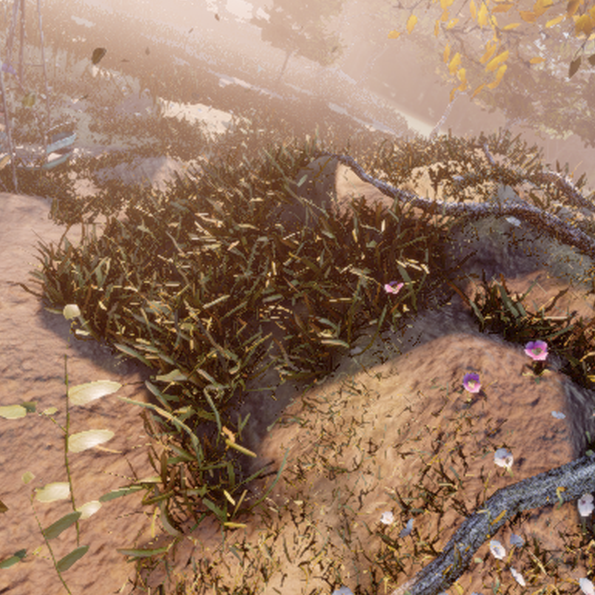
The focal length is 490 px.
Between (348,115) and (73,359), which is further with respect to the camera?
(348,115)

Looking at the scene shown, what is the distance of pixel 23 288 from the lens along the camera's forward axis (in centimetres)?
958

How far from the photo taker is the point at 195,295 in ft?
32.5

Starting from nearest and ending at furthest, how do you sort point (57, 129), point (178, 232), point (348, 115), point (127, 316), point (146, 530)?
point (146, 530) < point (127, 316) < point (178, 232) < point (57, 129) < point (348, 115)

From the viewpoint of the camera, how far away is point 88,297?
29.9 feet

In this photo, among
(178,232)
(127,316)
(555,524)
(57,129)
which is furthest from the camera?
(57,129)

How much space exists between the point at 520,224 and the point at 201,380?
262 inches

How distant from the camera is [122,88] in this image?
22846 mm

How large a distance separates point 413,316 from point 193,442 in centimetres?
394

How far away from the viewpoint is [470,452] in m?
6.50

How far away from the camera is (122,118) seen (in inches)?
817

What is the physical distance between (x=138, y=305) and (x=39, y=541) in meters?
4.33

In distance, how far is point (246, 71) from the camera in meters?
44.6

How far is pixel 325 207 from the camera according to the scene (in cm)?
981

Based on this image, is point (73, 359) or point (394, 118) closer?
point (73, 359)

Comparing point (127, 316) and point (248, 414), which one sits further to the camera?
point (127, 316)

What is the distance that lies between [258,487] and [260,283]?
3.40m

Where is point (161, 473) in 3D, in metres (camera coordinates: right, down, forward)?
(-1.72, 2.21, 6.74)

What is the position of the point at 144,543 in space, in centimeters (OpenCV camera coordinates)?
(-186, 298, 661)

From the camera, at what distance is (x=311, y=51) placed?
36.3 meters

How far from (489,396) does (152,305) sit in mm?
5789

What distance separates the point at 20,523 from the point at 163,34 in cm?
4721

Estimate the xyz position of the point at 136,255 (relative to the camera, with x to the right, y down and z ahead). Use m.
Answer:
(-3.59, -1.00, 11.32)
